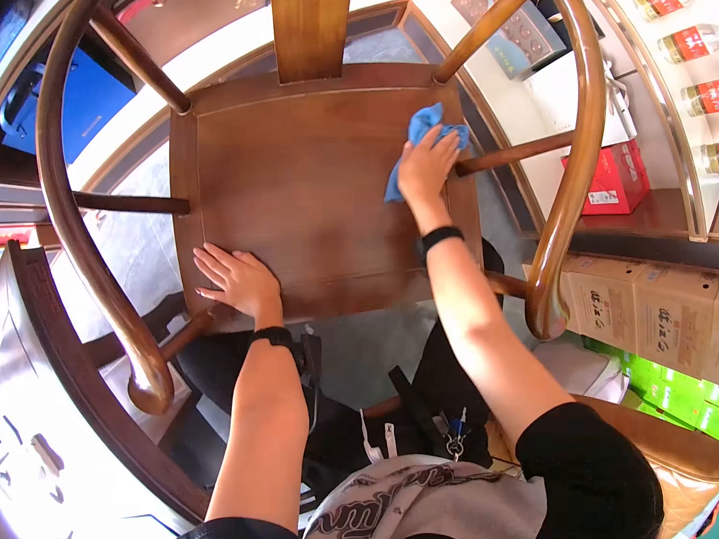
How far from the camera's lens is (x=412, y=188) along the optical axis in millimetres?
423

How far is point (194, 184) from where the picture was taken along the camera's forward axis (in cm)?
43.4

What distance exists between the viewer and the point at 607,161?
0.59 meters

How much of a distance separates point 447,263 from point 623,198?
2.414 ft

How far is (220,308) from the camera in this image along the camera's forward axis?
1.548 ft

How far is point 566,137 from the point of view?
0.853 ft

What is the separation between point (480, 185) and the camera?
96.8cm

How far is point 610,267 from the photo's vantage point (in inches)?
24.88

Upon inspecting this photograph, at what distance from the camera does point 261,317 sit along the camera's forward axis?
41.7cm

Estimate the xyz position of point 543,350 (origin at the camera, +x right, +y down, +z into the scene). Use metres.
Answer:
(0.722, 0.328, 0.972)

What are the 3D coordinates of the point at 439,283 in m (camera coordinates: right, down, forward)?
(0.102, 0.018, 0.365)

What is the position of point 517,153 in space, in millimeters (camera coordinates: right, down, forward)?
(219, -164, 347)

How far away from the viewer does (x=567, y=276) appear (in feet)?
2.59

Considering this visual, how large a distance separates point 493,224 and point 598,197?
407 mm

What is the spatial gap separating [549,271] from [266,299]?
397mm
